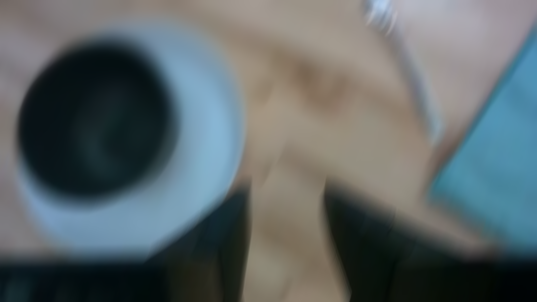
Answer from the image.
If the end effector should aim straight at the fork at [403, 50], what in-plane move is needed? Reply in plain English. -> Slide 13.4 centimetres right and 5.3 centimetres up.
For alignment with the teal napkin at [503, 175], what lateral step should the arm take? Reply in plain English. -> That's 20.4 centimetres right.
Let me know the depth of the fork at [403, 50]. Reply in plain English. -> Roughly 29.0 centimetres.
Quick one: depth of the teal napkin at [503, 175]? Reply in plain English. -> Somewhere near 24.6 centimetres.
